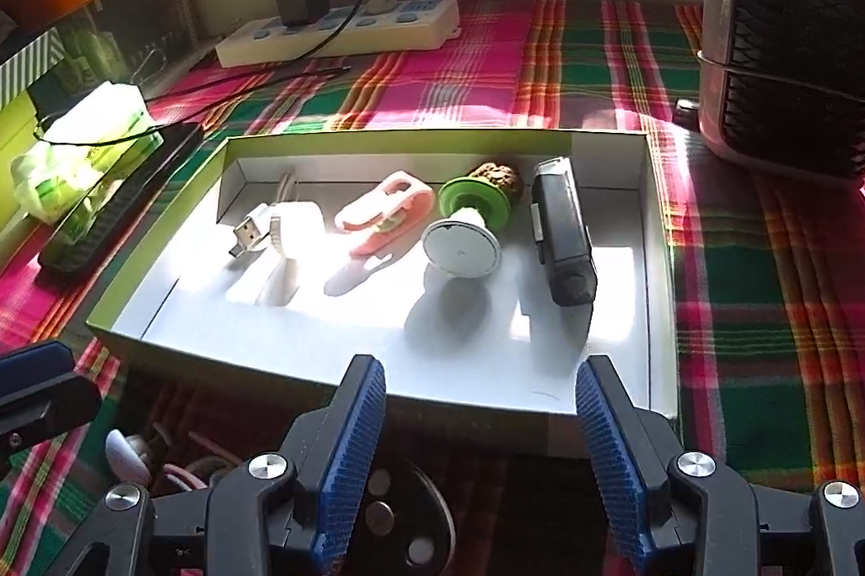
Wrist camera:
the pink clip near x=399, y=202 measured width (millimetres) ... 25
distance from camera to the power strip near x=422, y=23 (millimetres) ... 405
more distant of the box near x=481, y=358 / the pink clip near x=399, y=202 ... pink clip
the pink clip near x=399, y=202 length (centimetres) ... 4.0
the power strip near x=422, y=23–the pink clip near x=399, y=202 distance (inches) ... 9.3
